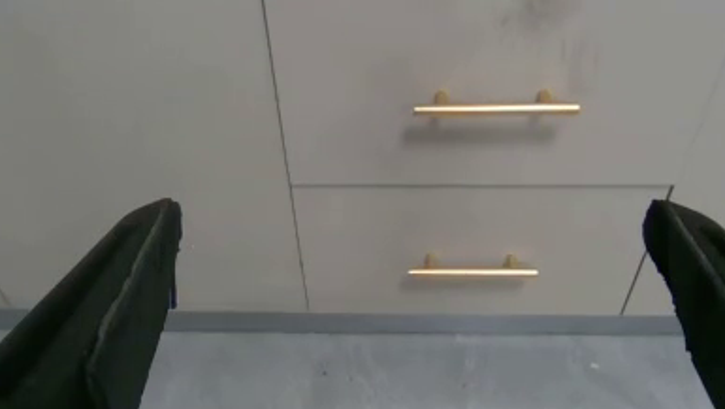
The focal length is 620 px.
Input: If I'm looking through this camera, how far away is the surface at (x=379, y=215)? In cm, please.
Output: About 72.8 centimeters
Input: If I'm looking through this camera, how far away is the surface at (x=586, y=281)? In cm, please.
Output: About 80.9 centimeters
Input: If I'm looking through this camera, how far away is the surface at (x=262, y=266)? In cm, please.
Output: About 80.3 centimeters
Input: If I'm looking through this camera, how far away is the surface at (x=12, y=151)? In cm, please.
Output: About 67.4 centimeters
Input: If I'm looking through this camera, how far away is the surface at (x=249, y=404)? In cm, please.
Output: About 79.7 centimeters
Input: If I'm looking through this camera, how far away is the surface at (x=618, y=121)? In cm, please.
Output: About 62.7 centimeters
